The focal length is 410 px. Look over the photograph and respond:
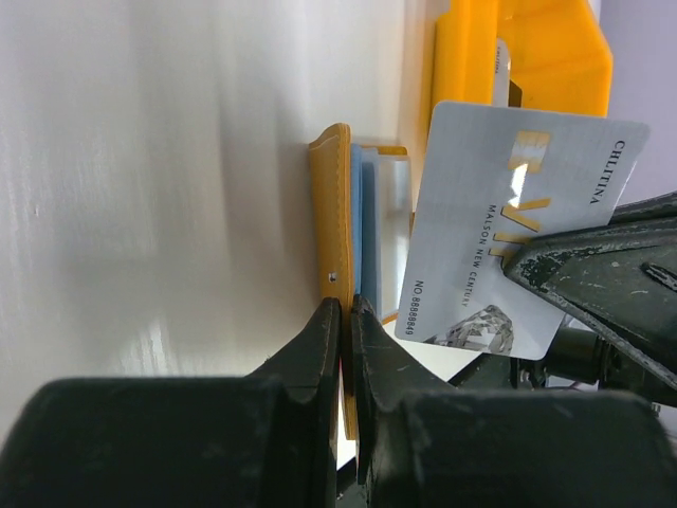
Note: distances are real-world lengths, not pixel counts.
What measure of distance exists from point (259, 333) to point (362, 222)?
0.067m

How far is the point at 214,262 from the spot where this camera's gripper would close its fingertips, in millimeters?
55

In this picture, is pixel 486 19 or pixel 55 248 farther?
pixel 486 19

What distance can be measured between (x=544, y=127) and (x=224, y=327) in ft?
0.438

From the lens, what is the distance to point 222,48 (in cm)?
15.4

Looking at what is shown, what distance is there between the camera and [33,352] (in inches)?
4.67

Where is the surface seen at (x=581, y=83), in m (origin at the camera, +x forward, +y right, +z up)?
(0.341, 0.198, 0.143)

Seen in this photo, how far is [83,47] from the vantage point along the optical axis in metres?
0.120

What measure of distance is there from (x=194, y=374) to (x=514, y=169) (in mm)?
134

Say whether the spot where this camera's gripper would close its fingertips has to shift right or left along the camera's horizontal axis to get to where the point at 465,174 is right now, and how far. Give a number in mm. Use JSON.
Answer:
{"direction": "right", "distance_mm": 34}

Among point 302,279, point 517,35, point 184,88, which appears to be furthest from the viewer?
point 517,35

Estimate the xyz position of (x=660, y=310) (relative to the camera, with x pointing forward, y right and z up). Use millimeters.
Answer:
(119, 92, -16)

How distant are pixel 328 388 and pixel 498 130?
8.0 centimetres

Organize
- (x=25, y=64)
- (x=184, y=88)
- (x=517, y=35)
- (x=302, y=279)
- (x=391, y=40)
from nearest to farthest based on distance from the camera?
(x=25, y=64), (x=184, y=88), (x=302, y=279), (x=391, y=40), (x=517, y=35)

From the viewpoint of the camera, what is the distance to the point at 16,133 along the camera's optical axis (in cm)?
11.0

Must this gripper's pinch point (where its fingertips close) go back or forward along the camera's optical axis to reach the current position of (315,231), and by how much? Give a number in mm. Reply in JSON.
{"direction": "forward", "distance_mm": 50}

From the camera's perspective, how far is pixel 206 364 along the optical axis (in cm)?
16.4

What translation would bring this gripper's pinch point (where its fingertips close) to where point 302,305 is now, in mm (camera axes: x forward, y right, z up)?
(51, -21, -5)

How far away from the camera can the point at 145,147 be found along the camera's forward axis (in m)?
0.137

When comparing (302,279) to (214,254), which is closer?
(214,254)

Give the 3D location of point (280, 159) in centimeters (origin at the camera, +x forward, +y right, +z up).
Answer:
(18.1, -2.8, 4.2)

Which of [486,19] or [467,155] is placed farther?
[486,19]

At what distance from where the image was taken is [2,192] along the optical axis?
0.359ft

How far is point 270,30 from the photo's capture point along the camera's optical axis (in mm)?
170

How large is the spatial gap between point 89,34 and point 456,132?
11.1cm

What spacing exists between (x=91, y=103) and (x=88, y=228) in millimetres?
38

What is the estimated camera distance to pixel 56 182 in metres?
0.118
